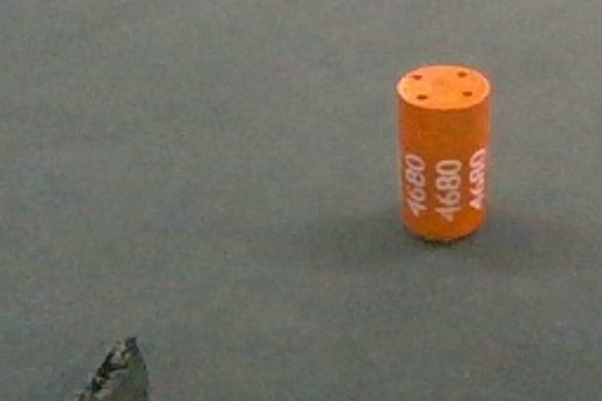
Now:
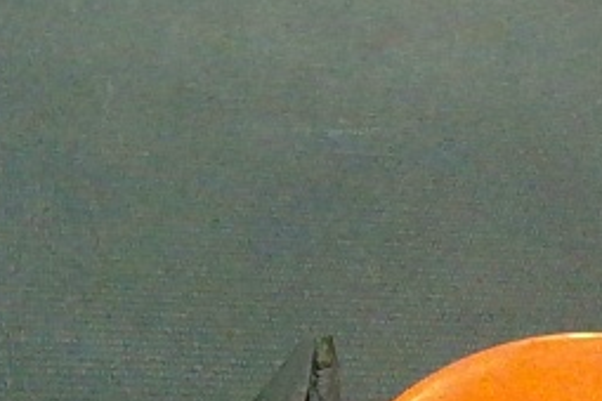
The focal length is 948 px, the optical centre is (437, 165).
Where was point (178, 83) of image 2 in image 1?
[322, 182]
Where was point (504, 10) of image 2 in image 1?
[542, 140]
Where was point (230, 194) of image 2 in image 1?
[357, 239]
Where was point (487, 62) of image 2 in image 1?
[529, 168]
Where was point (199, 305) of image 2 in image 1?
[340, 294]
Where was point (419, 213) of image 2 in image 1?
[481, 248]
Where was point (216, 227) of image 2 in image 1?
[349, 255]
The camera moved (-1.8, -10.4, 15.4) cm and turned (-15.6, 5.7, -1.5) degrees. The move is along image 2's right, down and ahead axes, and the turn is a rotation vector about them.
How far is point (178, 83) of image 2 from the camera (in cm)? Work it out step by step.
Match in image 1: (322, 182)
Lens distortion: small
Corrected for the turn = (322, 182) rotated by (15.6, -5.7, 1.5) degrees = (222, -88)
Disparity in y = -88 − 83 = -171 px
Pixels from centre = -88 − 165 = -253 px
Depth = (focal length × move down − pixels from centre × move ahead) ÷ disparity = (948 × (-10.4) − (-253) × 15.4) ÷ (-171) = (-9859.2 − (-3896.2)) ÷ (-171) = -5963 ÷ (-171) = 34.9 cm
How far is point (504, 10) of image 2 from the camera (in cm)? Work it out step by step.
Match in image 1: (542, 140)
Lens distortion: small
Corrected for the turn = (542, 140) rotated by (15.6, -5.7, 1.5) degrees = (453, -124)
Disparity in y = -124 − 10 = -134 px
Pixels from centre = -124 − 165 = -289 px
Depth = (focal length × move down − pixels from centre × move ahead) ÷ disparity = (948 × (-10.4) − (-289) × 15.4) ÷ (-134) = (-9859.2 − (-4450.6)) ÷ (-134) = -5408.6 ÷ (-134) = 40.4 cm
